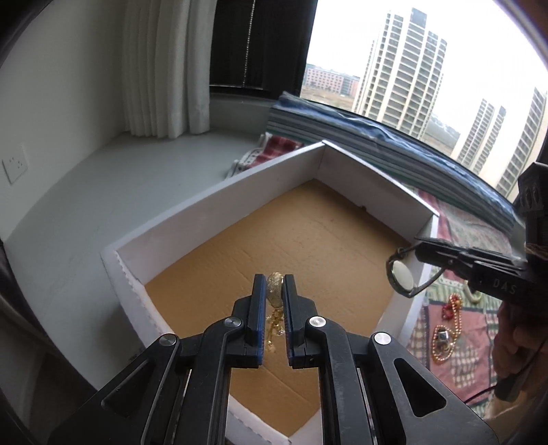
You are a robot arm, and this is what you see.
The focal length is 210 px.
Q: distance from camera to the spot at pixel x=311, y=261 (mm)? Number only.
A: 345
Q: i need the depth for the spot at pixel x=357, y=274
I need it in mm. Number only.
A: 336
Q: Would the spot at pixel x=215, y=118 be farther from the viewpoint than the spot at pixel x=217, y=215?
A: yes
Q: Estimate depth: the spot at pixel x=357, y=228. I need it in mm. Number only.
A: 414
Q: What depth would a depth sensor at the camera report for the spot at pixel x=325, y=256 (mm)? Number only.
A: 356
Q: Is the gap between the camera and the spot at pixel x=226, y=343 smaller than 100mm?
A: yes
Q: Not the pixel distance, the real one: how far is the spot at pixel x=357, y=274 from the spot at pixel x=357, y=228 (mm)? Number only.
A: 114
